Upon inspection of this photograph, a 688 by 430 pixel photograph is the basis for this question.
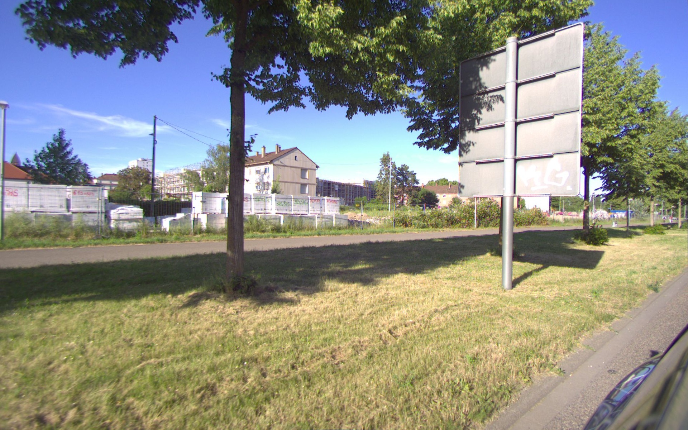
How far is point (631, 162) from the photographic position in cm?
2498

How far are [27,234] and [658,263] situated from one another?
2009cm

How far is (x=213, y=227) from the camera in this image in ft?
54.0

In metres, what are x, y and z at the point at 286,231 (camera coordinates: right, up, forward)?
(-2.78, -1.04, 18.72)

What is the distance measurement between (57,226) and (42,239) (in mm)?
1196

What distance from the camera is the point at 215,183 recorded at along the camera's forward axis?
55.8m

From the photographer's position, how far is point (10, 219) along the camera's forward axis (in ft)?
40.5

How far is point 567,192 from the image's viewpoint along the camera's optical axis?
6549 millimetres

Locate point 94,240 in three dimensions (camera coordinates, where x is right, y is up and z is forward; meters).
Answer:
(-8.64, -1.00, 12.52)

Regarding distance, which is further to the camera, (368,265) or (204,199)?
(204,199)

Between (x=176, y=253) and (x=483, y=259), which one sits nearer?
(x=176, y=253)

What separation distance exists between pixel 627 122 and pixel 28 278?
22.2 metres

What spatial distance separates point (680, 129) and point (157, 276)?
4014 cm

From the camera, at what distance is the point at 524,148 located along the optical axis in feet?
23.4

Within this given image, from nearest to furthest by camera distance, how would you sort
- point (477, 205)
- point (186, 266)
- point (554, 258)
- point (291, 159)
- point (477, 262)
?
point (186, 266) → point (477, 262) → point (554, 258) → point (477, 205) → point (291, 159)

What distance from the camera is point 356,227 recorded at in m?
22.4

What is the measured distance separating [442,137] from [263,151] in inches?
2338

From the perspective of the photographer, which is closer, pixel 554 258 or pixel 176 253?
pixel 176 253

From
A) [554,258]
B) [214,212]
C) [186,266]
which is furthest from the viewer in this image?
[214,212]

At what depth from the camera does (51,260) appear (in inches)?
365

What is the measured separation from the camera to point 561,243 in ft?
59.0

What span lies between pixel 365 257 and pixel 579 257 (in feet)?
26.0

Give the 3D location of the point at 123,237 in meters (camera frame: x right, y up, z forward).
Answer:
(-8.36, -0.99, 13.76)
